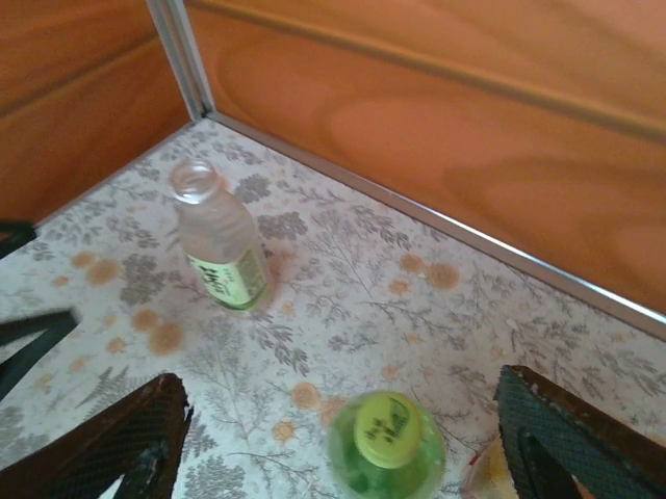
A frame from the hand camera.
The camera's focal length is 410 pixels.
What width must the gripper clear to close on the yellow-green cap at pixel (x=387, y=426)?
around 3.0 cm
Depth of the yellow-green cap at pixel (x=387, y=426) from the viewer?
around 18.0 cm
